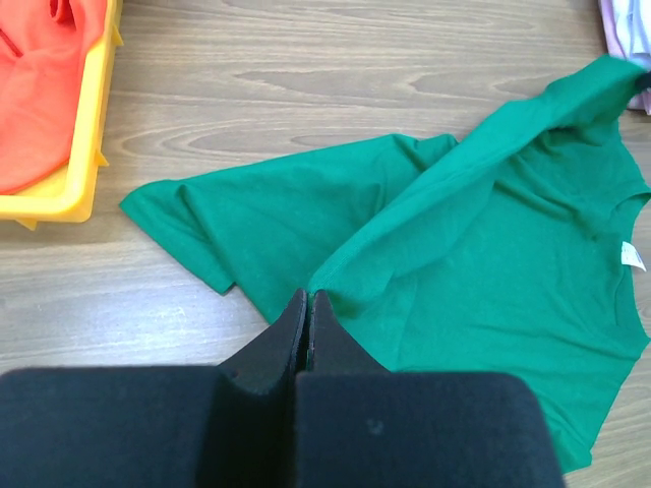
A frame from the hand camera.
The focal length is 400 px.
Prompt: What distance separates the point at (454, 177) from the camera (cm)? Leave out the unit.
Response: 35.2

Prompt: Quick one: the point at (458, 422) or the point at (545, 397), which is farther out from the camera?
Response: point at (545, 397)

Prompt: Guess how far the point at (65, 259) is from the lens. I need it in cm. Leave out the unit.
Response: 31.5

